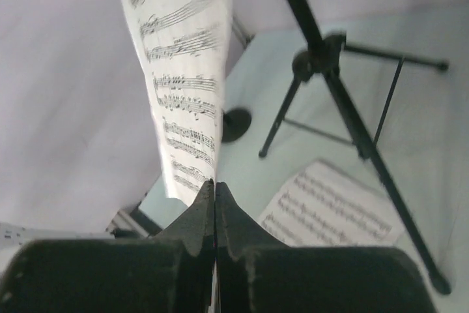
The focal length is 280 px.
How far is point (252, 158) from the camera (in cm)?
65.9
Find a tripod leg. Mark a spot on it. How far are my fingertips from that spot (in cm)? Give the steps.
Where the fingertips would meet: at (215, 188), depth ≈ 14.9 cm
Tripod leg: at (346, 109), depth ≈ 32.5 cm
Forward = object depth - fingertip depth = 32.5 - 14.9 = 17.6 cm
Right of the fingertips ≈ 15.1 cm
Down from the fingertips ≈ -7.2 cm
Distance = √(forward² + right² + down²) = √(17.6² + 15.1² + (-7.2)²) = 24.3 cm
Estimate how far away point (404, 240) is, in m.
0.397
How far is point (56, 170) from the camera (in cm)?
73.2
